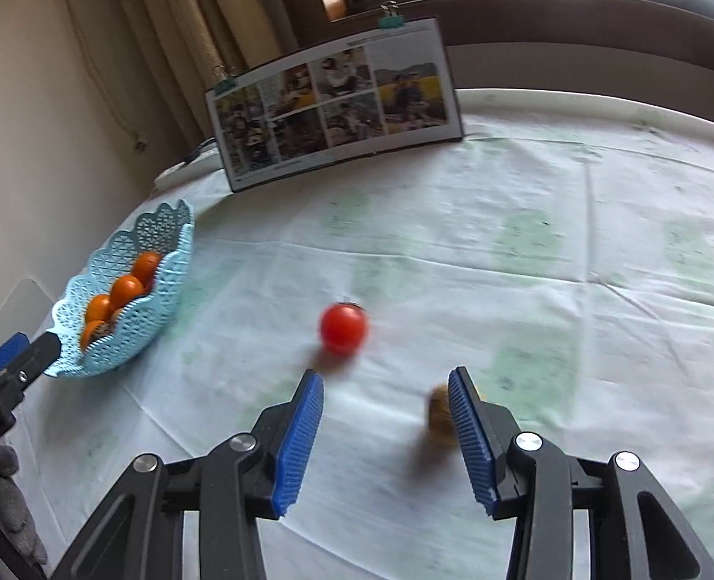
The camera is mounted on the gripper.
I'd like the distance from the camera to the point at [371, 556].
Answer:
4.4 inches or so.
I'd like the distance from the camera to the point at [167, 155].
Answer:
32.9 inches or so.
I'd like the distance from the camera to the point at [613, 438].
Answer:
4.2 inches or so.
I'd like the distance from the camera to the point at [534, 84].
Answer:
20.4 inches or so.
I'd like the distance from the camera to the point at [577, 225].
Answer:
7.7 inches or so.
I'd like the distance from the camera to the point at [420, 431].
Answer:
5.7 inches or so.
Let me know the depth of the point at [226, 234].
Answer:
Somewhere near 13.3 inches.
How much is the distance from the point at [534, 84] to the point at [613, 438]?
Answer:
Somewhere around 26.3 inches.
